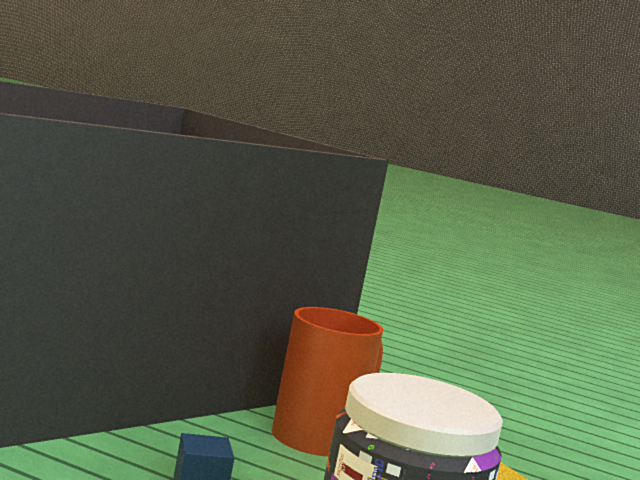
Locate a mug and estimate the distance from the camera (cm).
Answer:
(322, 374), 69.7 cm

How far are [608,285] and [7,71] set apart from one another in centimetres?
365.0

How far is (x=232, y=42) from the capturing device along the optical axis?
4163mm

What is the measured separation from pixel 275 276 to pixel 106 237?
16.8cm

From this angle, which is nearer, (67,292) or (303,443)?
(67,292)

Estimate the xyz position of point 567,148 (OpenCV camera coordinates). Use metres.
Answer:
(0.974, -0.360, 3.661)

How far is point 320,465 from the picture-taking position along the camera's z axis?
0.690m

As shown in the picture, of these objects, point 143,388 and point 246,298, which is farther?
point 246,298

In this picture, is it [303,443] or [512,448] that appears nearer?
[303,443]

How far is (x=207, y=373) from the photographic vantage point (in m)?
0.732

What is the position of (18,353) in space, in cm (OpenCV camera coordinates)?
(-19.7, 7.4, 60.8)

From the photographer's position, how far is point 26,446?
62.6cm

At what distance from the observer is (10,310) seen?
596 millimetres

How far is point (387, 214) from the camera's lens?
7.339ft

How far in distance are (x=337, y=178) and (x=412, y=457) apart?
14.40 inches

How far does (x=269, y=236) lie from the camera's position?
74.1cm

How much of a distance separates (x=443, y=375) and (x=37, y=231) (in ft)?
1.707

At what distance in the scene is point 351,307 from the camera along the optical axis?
2.742 feet
